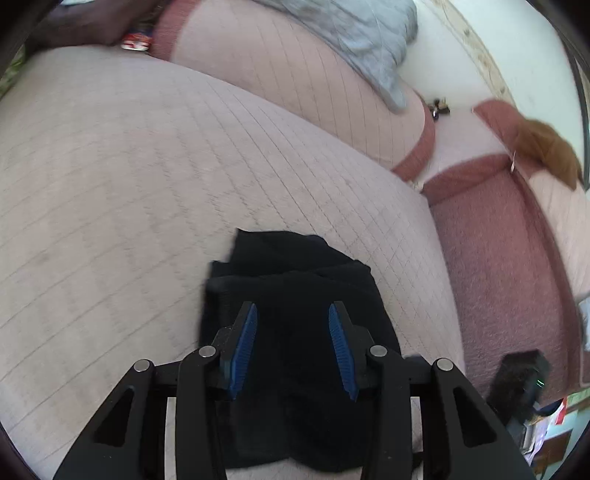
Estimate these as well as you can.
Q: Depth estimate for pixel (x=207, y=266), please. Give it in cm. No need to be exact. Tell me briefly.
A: Looking through the camera, pixel (x=207, y=266) is about 20 centimeters away.
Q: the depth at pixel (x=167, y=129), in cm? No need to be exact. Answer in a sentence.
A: From where the picture was taken, pixel (x=167, y=129) is about 23 centimeters away.
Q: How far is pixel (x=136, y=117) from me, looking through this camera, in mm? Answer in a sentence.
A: From the viewpoint of this photo, pixel (x=136, y=117) is 210 millimeters away.
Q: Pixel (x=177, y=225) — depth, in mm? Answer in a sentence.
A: Seen from the camera, pixel (x=177, y=225) lies at a depth of 196 millimeters.
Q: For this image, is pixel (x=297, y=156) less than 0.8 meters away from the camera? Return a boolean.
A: True
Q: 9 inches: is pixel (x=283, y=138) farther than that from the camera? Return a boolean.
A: True
